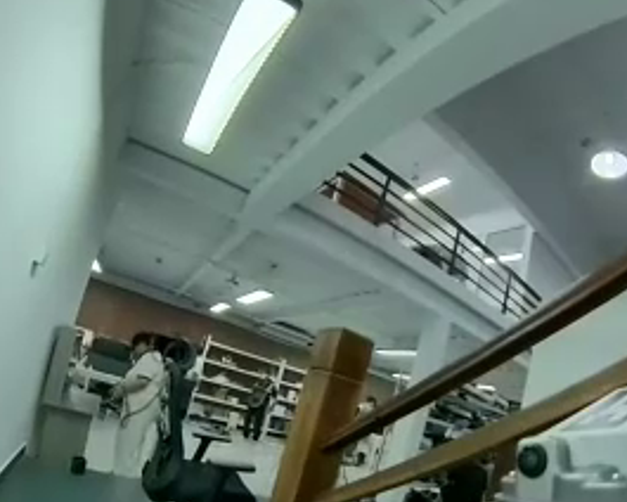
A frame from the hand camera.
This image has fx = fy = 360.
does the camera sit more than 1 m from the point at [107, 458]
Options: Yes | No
Yes
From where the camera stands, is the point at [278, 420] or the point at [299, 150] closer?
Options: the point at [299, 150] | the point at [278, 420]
the point at [299, 150]
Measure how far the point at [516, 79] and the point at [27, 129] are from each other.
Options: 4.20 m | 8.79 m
4.20 m
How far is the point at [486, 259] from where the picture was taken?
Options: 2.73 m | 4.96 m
4.96 m
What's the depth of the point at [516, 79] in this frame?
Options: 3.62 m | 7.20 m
3.62 m
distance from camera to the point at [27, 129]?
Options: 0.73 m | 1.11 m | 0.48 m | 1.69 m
1.11 m
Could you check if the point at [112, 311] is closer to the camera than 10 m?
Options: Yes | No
Yes
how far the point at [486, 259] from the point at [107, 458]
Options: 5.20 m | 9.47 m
5.20 m
